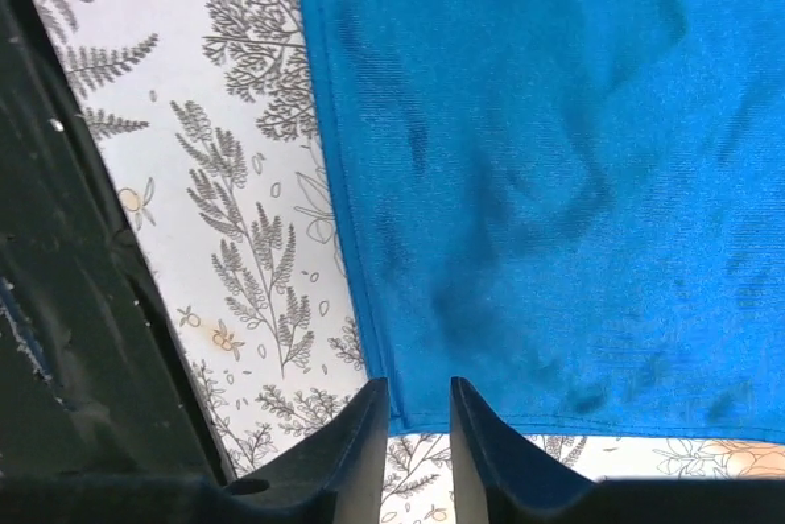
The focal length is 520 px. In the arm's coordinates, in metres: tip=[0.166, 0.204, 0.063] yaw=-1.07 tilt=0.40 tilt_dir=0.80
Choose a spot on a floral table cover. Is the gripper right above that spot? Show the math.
Floral table cover: at (191, 89)
Going straight down, the gripper lands at: (436, 310)
Gap right in the image ≈ -0.081 m
Gap up in the image ≈ 0.076 m
Image right, in the arm's axes = (cos(yaw), sin(yaw)) = (cos(-1.07), sin(-1.07)) = (0.480, -0.877)
Image up, in the arm's axes = (-sin(yaw), cos(yaw)) = (0.877, 0.480)
Move = gap right × image right + gap up × image up = -0.081 × (0.480, -0.877) + 0.076 × (0.877, 0.480) = (0.028, 0.108) m
New position = tip + move = (0.166, 0.204) + (0.028, 0.108) = (0.194, 0.312) m
Distance to move = √(0.028² + 0.108²) = 0.112 m
Lined up (within 0.02 m)? 0.112 ≥ 0.02, so no
